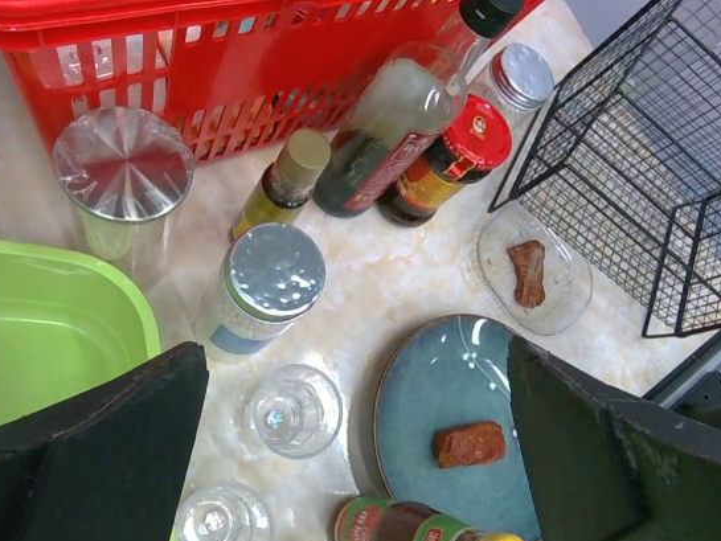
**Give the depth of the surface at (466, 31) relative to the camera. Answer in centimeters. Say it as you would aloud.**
thirty centimetres

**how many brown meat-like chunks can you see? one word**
Two

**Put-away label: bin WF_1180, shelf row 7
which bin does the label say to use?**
The label says bin WF_1180.

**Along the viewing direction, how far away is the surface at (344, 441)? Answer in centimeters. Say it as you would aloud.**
forty-three centimetres

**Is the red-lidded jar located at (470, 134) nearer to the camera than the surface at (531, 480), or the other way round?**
the surface at (531, 480)

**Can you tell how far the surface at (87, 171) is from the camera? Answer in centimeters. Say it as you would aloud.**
twenty-six centimetres

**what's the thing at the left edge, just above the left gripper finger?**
It's a bright green basin or tub.

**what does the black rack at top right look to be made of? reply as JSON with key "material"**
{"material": "metal wire"}

